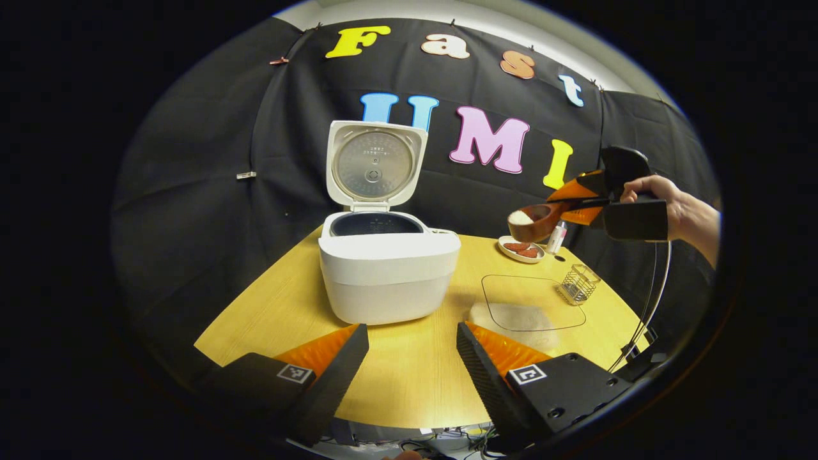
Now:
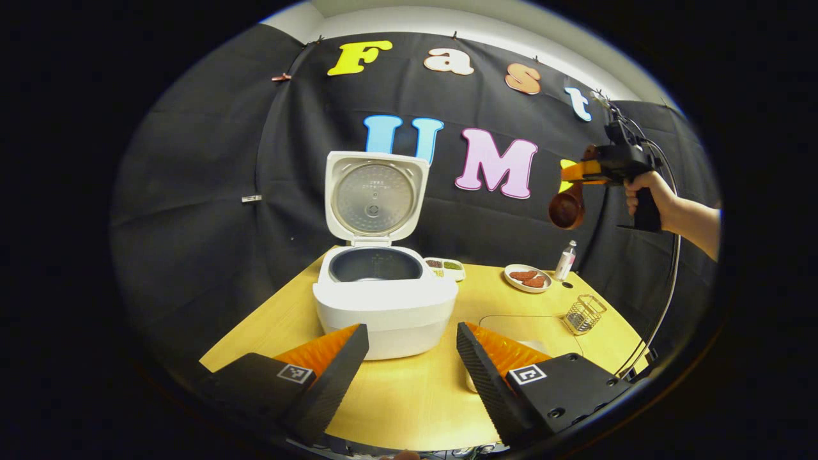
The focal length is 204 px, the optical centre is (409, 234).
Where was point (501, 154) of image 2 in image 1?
[494, 131]
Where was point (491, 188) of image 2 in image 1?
[484, 162]
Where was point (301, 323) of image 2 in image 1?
[299, 293]
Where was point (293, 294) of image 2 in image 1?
[289, 267]
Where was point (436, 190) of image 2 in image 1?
[430, 163]
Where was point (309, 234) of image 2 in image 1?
[303, 209]
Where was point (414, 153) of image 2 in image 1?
[411, 126]
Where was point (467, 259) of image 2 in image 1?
[461, 230]
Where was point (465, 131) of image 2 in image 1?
[460, 109]
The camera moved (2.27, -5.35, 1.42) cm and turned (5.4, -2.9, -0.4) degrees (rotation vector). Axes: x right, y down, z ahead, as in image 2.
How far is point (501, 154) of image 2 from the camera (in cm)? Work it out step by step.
Same point in image 1: (494, 131)
Lens distortion: too large to triangulate
Estimated depth ≈ 75.4 cm
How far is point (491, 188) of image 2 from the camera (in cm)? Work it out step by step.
Same point in image 1: (484, 162)
Lens distortion: too large to triangulate
Estimated depth ≈ 80.3 cm
